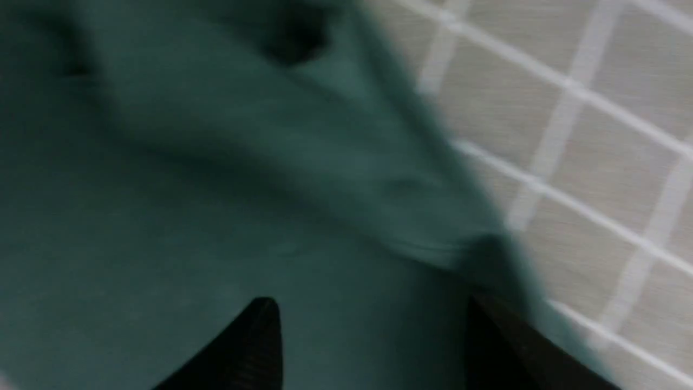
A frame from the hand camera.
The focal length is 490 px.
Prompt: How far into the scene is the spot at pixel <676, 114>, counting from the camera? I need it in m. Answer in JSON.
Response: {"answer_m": 0.184}

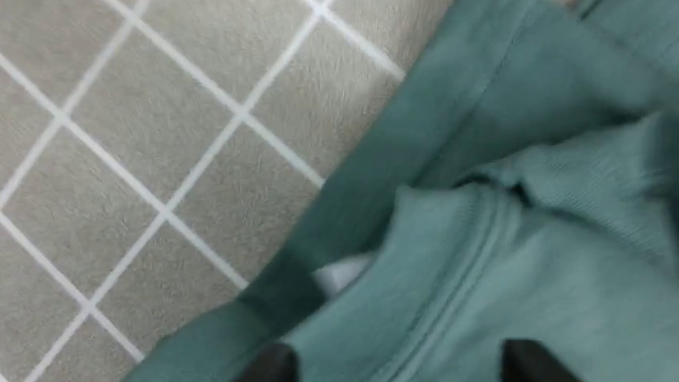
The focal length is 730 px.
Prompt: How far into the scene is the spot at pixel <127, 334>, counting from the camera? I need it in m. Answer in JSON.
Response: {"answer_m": 0.251}

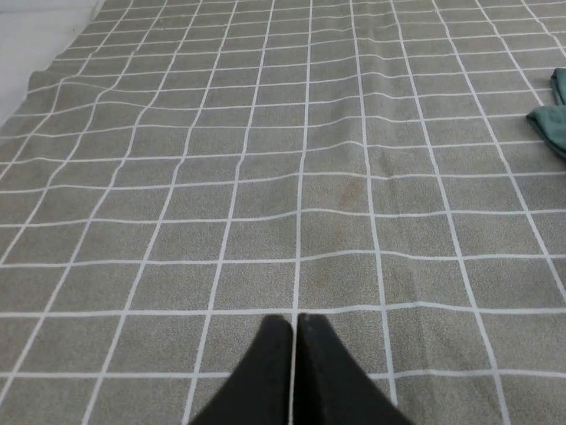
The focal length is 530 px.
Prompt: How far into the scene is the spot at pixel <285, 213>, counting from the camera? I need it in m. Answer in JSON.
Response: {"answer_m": 0.346}

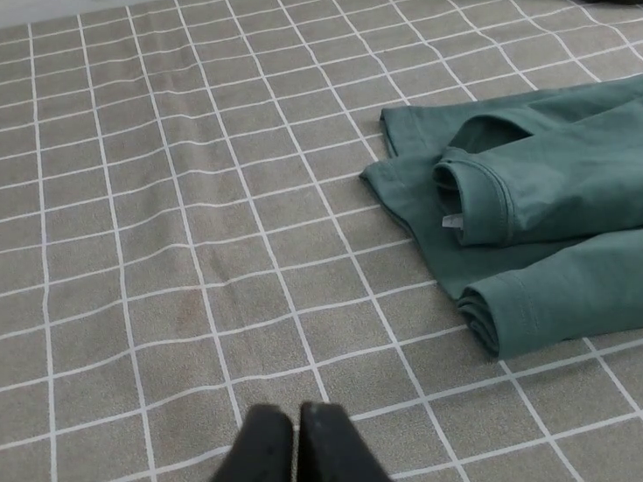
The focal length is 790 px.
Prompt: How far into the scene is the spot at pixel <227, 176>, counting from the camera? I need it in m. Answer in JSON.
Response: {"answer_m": 0.550}

